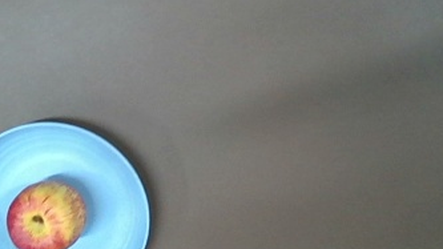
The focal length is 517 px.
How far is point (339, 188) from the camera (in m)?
0.546
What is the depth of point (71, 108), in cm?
52.9
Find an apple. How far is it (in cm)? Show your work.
Pixel: (47, 220)
Endpoints: (17, 247), (75, 189)
Apparent size = √((75 - 17)² + (247 - 189)²) = 82 px
Physical size ≈ 7.7 cm
Depth = focal length × physical size / apparent size = 517 × 7.7 / 82 = 48.5 cm
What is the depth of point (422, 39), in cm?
51.5
